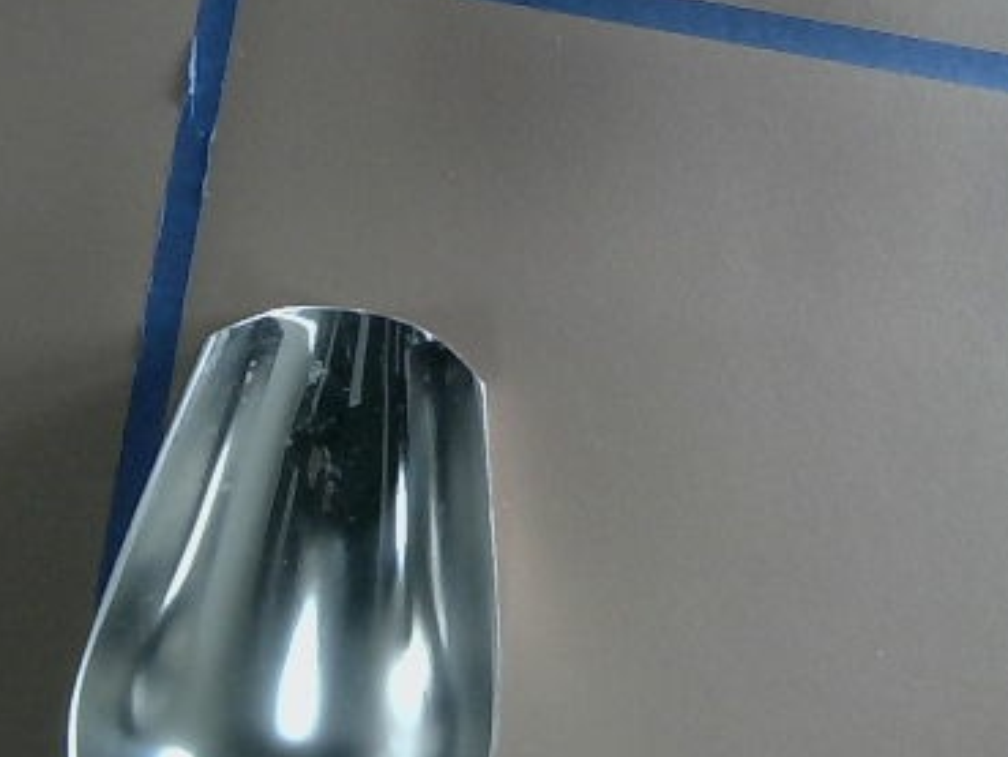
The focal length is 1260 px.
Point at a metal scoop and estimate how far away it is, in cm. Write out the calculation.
Position in the image: (296, 638)
Opposite edges: (91, 629), (495, 629)
Apparent size = 495 - 91 = 404 px
Real size ≈ 9.6 cm
Depth = focal length × real size / apparent size = 1260 × 9.6 / 404 = 29.9 cm
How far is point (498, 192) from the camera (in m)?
0.338
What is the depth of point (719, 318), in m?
0.341
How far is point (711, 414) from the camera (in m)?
0.340
